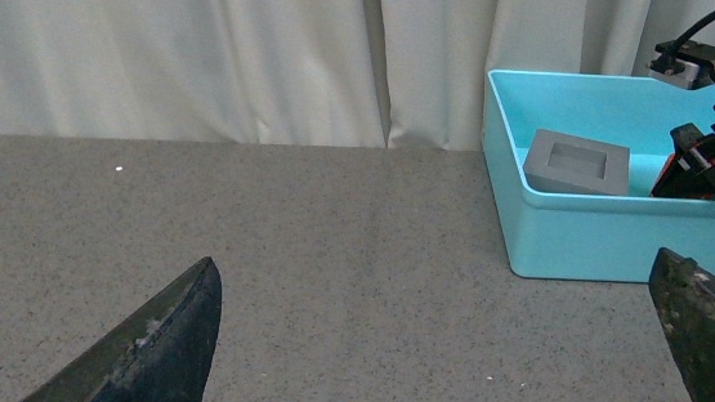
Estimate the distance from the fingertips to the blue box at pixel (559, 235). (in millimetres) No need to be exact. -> ~355 millimetres
